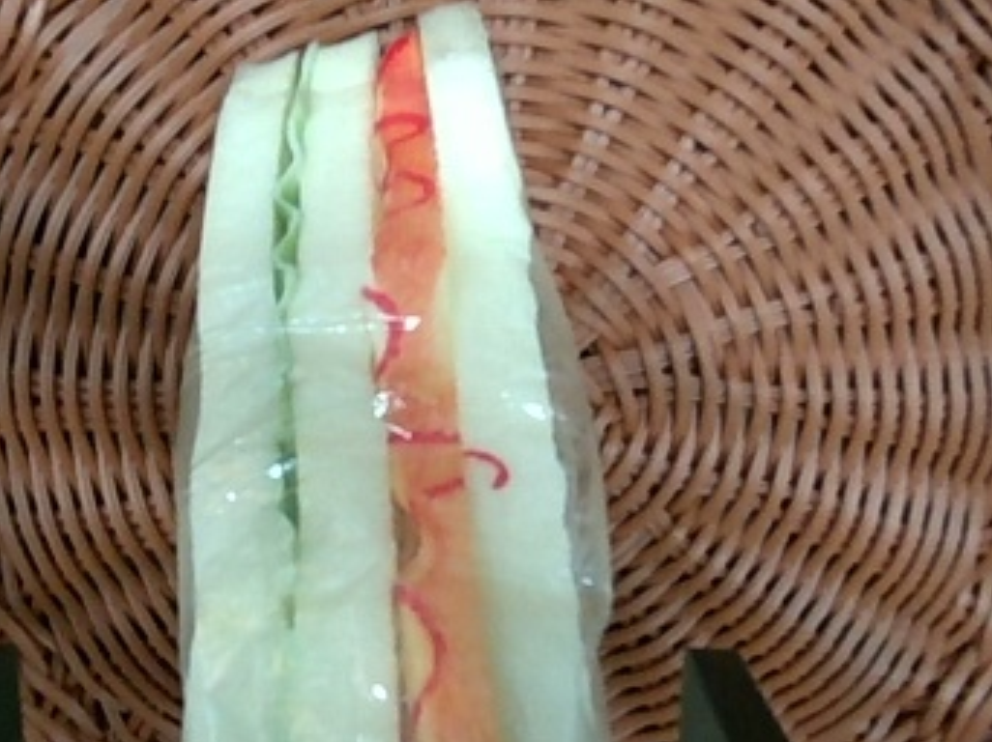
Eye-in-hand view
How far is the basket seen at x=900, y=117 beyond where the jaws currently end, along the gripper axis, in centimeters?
6.1 cm
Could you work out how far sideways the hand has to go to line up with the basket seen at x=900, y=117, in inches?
Right 3.9 in
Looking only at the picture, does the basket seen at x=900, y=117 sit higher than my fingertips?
Yes
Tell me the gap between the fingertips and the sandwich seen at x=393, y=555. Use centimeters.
4.1 cm
